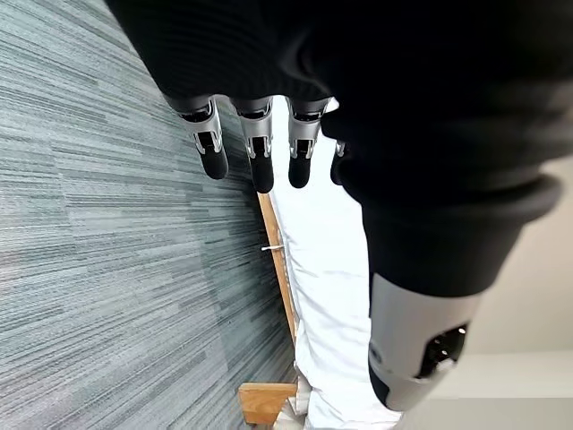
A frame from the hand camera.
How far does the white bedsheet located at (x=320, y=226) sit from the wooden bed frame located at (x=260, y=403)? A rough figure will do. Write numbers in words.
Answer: Twenty-six inches
